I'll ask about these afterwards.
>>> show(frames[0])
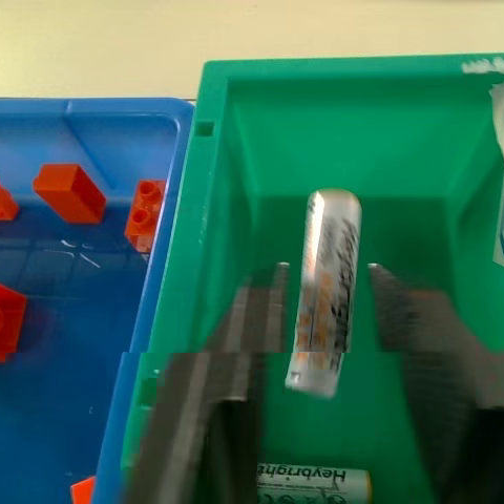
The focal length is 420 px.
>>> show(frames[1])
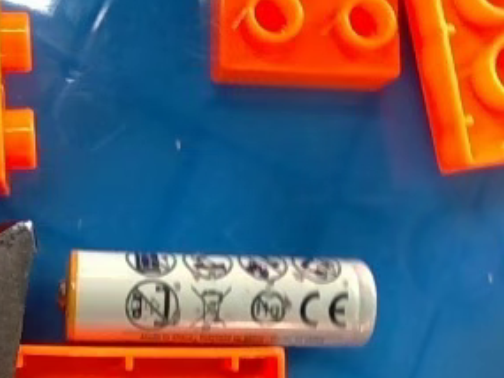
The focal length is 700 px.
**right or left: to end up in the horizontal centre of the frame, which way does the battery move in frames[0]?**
Left

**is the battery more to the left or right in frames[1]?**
Left

